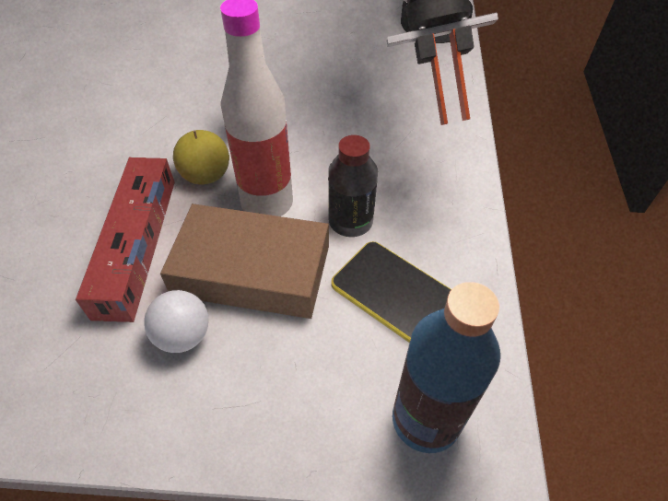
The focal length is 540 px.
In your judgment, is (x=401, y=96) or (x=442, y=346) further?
(x=401, y=96)

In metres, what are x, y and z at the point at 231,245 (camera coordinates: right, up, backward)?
(-0.100, 0.005, -0.533)

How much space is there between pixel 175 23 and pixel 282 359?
1.958 feet

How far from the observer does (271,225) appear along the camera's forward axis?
548mm

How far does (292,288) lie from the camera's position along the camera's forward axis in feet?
1.650

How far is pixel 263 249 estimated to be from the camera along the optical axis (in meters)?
0.530

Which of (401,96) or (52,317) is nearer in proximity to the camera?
(52,317)

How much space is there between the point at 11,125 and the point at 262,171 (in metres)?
0.382

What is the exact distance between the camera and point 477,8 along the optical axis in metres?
2.452

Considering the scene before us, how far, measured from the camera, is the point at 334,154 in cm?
66.9

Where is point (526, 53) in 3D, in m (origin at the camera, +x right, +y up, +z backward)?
(0.797, 0.814, -2.246)

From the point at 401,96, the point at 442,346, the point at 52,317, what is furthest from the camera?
the point at 401,96

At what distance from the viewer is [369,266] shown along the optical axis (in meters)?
0.558

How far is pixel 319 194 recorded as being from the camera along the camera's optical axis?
62.9 centimetres

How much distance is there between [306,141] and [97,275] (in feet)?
0.988

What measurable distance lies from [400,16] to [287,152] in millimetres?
430

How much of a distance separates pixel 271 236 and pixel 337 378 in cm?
15.4

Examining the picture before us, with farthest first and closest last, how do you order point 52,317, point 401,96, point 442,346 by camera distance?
point 401,96 → point 52,317 → point 442,346

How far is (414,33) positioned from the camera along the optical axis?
448 mm

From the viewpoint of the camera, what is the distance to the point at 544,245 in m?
1.648

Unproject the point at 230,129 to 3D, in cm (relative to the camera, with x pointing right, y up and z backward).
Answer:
(-9.7, 11.4, -51.2)

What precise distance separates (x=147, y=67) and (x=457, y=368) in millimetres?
646
